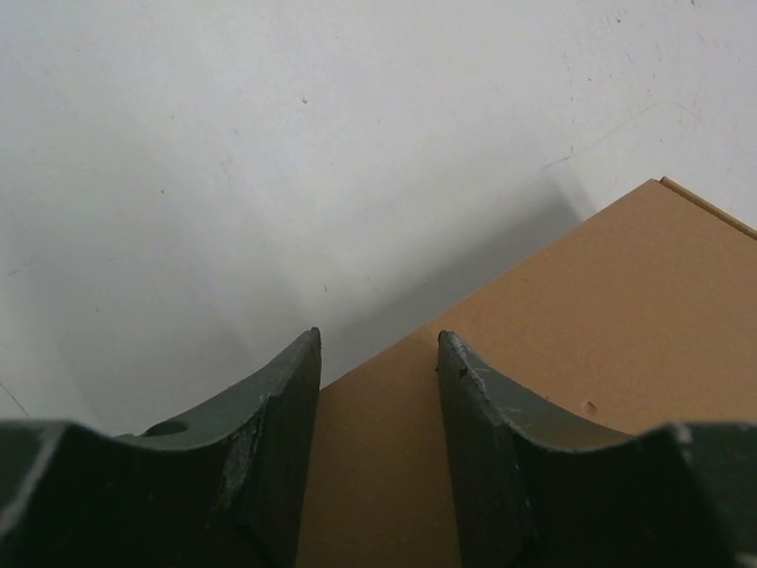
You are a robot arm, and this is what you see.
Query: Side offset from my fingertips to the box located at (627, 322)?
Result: Right by 9.5 cm.
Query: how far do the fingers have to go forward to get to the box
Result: About 1.9 cm.
